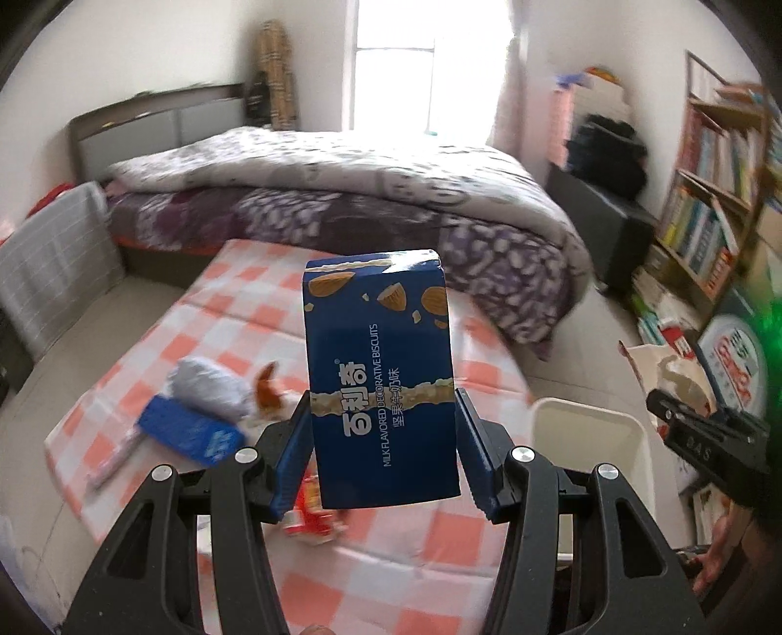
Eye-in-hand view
- What's the minimum gripper opening that fits around the blue biscuit box? No need to be exact. Write numbers in words.
- five centimetres
- Tell me how far into the scene the blue biscuit box sits, measured from the camera. No need to be exact. Write numbers in words.
- eleven centimetres
- Tell me the distance from the viewpoint to the white bin. No need to be exact. Write numbers in words.
- thirty-six centimetres
- What's nearer the camera in this picture, the checked table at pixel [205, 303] or the small blue pack?
- the small blue pack
- what depth is the grey wad at
No need to be exact. Write numbers in words.
- twenty-nine centimetres
